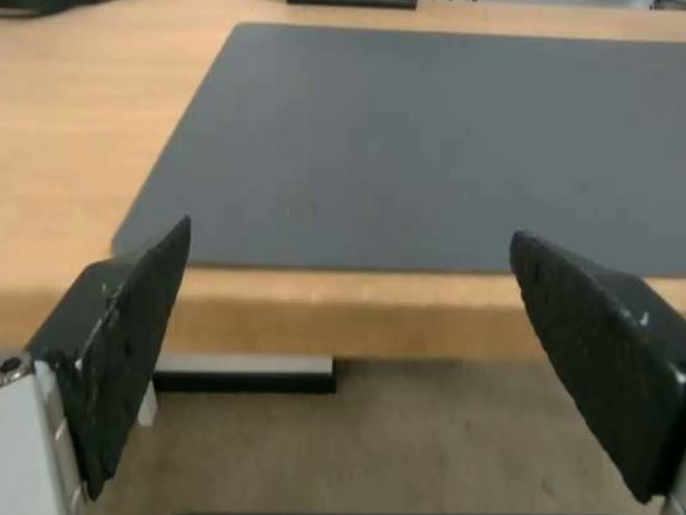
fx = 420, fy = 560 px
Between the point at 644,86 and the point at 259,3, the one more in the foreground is the point at 644,86.
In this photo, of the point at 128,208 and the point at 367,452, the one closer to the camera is the point at 128,208.
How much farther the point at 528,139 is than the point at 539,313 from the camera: 19.8 cm.
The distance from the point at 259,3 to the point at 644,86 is 49.9 cm.
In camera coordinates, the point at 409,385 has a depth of 121.0 cm.
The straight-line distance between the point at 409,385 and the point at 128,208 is 107.6 cm.
